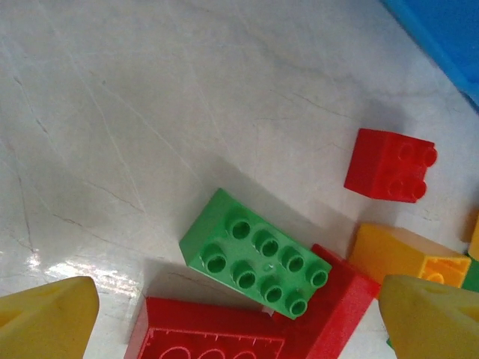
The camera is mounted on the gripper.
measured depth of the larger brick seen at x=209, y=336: 124 millimeters
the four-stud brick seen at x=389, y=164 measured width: 35 millimeters
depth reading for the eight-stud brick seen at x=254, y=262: 122 millimeters
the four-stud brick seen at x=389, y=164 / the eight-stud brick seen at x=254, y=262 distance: 77 millimeters
